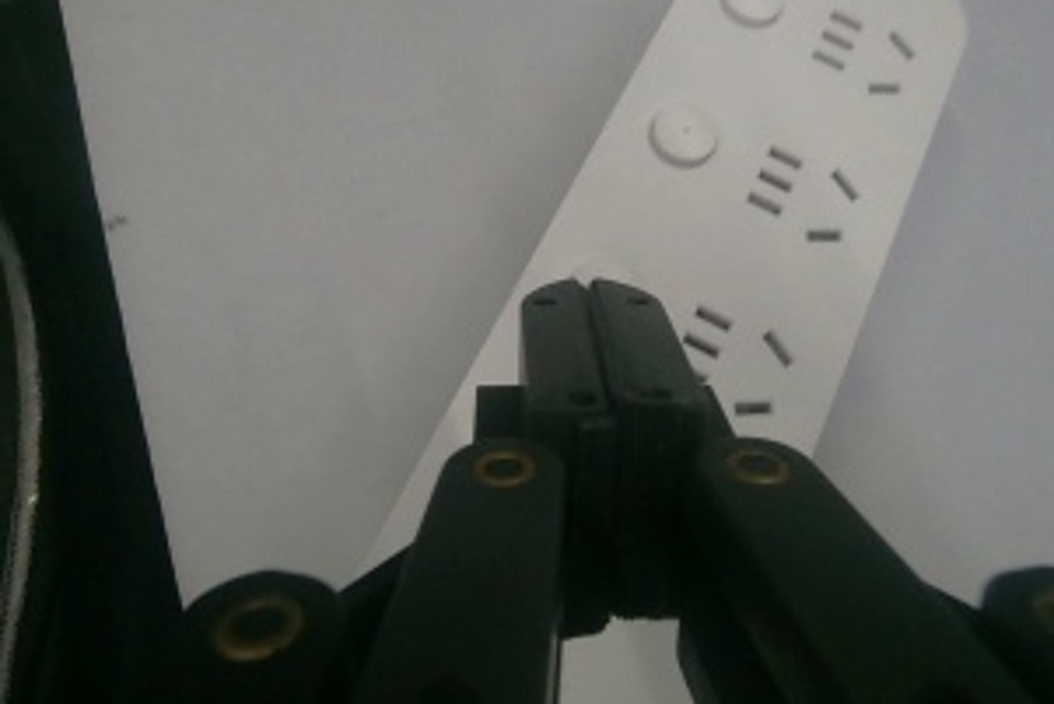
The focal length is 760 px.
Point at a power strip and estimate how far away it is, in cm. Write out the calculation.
Location: (733, 204)
Opposite edges: (557, 218), (839, 373)
Size in the image = √((839 − 557)² + (373 − 218)²) = 322 px
True size ≈ 6.6 cm
Depth = focal length × true size / size in the image = 760 × 6.6 / 322 = 15.6 cm
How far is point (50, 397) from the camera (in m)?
0.22
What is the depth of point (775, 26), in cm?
18.1
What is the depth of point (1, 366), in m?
0.21
